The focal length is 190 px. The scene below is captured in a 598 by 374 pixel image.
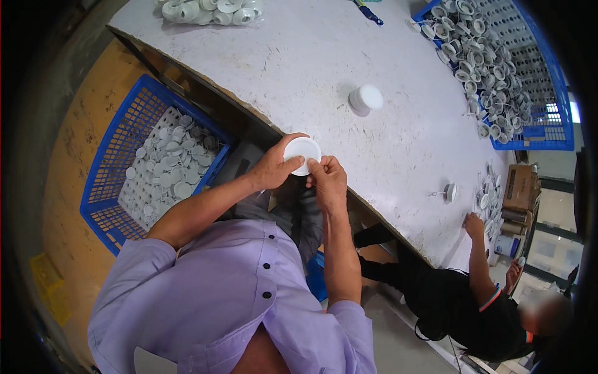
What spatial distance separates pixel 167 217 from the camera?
281 millimetres

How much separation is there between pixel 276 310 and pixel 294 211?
1.198ft

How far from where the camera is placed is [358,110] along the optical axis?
16.35 inches

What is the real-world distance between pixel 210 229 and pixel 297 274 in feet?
0.65

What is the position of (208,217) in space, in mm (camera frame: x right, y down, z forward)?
(-163, 39, 317)

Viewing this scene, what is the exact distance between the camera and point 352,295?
1.176 feet

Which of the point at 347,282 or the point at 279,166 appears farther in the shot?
the point at 347,282

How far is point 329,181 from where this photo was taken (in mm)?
341

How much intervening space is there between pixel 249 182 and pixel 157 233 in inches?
7.84

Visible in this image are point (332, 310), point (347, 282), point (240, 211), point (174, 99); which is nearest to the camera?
point (332, 310)

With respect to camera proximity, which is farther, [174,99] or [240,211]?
[174,99]

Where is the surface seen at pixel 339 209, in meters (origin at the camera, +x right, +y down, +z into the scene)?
(0.075, 0.026, 0.347)

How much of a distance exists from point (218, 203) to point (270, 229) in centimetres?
12.6

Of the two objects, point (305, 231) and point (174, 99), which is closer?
point (305, 231)

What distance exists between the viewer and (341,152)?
0.41 metres

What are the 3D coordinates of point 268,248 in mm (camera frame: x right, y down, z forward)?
(-52, 93, 325)

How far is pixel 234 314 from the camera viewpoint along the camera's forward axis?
0.17 meters

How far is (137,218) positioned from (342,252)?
1245mm

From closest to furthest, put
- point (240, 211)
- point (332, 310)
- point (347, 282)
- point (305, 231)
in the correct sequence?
point (332, 310) → point (347, 282) → point (240, 211) → point (305, 231)

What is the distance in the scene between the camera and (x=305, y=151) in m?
0.35

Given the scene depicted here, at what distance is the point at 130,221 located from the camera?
0.88 meters

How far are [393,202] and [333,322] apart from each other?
1.124 feet

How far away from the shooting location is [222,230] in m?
0.37
